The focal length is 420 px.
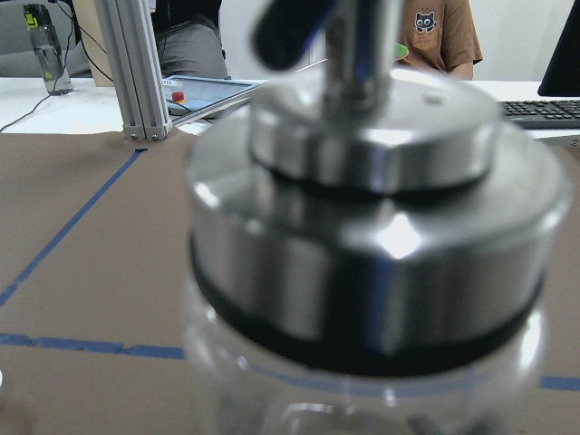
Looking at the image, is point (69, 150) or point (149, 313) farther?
point (69, 150)

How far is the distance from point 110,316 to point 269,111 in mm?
212

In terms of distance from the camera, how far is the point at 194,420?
0.269m

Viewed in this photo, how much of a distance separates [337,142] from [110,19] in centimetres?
41.0

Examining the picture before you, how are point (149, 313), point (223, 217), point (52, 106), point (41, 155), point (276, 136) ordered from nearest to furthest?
1. point (223, 217)
2. point (276, 136)
3. point (149, 313)
4. point (41, 155)
5. point (52, 106)

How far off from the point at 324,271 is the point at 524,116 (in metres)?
0.863

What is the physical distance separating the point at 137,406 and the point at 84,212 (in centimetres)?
27.4

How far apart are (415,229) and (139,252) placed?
269 millimetres

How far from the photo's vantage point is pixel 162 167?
22.47 inches

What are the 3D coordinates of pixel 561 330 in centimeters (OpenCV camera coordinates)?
(21.0, 8.9, 32.4)

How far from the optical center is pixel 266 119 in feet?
1.079

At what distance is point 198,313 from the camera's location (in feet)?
1.107

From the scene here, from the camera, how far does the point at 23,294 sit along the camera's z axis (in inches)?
14.47

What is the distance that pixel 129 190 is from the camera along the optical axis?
518 mm

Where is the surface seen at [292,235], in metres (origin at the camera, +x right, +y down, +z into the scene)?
(0.001, 0.012, 0.257)

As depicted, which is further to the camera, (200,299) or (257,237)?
(200,299)

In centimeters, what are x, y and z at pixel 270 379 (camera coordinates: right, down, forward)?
(-1.2, 9.7, 25.0)

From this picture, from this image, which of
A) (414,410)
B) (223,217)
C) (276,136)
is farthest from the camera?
(276,136)

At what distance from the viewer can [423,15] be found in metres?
1.350

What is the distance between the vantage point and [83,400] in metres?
0.280

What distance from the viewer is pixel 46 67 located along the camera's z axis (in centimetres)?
113.7

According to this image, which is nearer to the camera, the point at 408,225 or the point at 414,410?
the point at 414,410

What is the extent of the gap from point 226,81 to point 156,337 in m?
0.942
